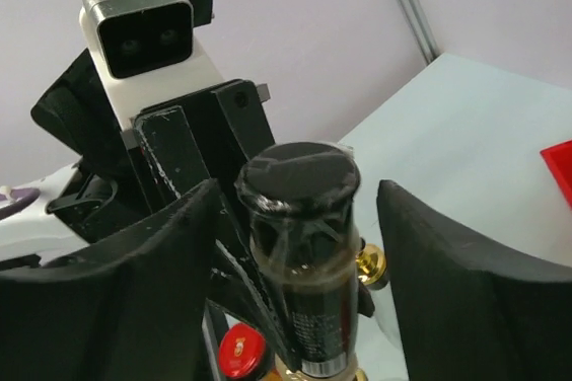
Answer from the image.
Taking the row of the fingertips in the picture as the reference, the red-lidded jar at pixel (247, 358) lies below it.
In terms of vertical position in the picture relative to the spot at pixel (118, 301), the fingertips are further up.
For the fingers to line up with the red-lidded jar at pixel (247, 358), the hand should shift 64 mm to the left.
